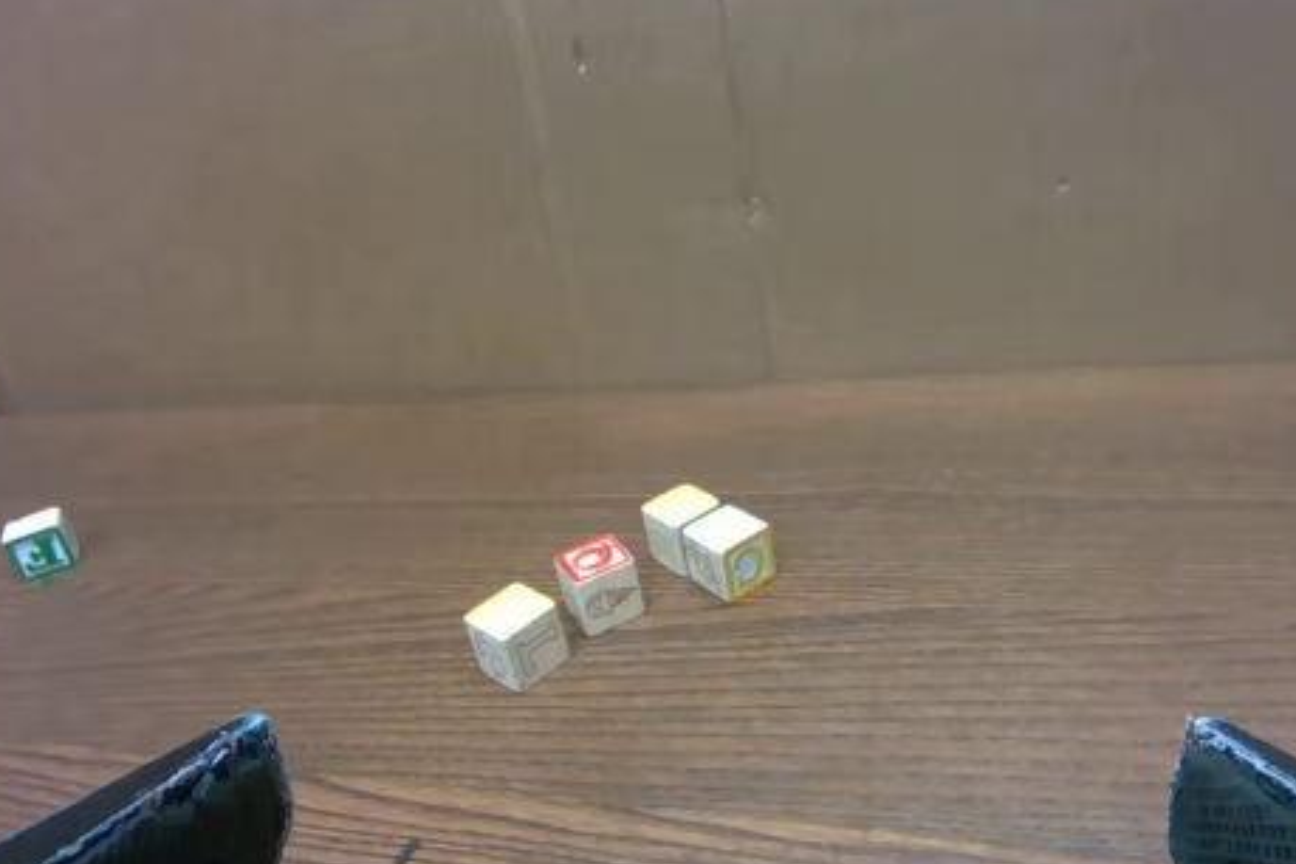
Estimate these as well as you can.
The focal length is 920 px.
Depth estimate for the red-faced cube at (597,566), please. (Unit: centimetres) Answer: About 41.8 centimetres.
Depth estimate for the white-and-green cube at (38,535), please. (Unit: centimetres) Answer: About 54.5 centimetres.
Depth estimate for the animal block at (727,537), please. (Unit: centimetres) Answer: About 42.5 centimetres.
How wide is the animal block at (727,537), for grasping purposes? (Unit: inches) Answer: Around 1.7 inches, I'd say.
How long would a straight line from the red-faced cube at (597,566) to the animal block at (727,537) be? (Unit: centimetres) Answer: My estimate is 6.1 centimetres.
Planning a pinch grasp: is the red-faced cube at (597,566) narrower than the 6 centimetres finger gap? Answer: yes
